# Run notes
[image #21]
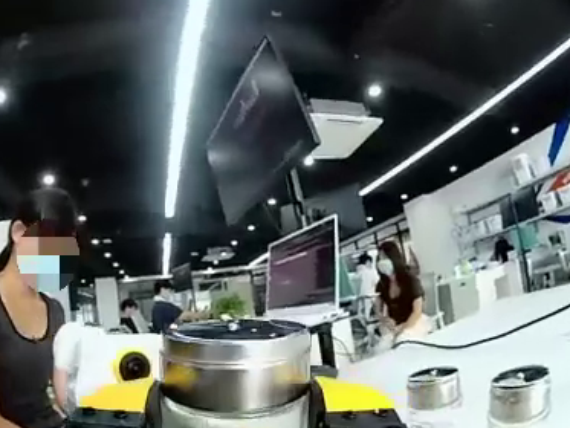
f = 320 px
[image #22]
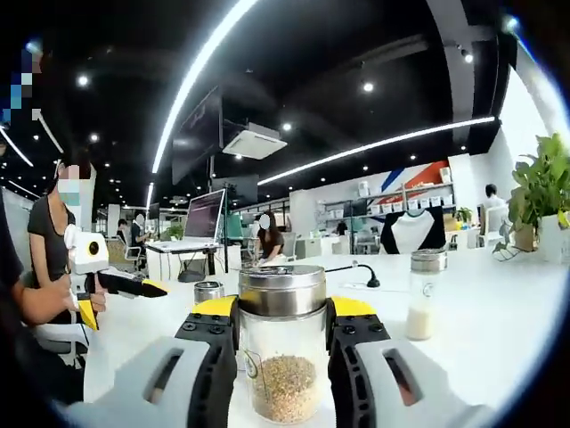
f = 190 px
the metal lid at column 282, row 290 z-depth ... 0.09 m
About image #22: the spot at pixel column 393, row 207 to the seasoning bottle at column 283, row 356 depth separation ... 4.18 m
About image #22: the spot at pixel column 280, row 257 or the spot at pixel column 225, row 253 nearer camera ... The spot at pixel column 225, row 253
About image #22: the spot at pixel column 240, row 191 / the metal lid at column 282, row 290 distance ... 2.06 m
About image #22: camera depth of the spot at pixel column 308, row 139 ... 3.87 m
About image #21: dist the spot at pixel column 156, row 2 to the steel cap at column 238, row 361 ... 2.62 m
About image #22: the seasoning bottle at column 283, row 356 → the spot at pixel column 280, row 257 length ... 2.24 m
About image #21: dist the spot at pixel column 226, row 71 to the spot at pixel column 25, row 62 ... 1.90 m
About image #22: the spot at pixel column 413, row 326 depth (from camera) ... 0.17 m
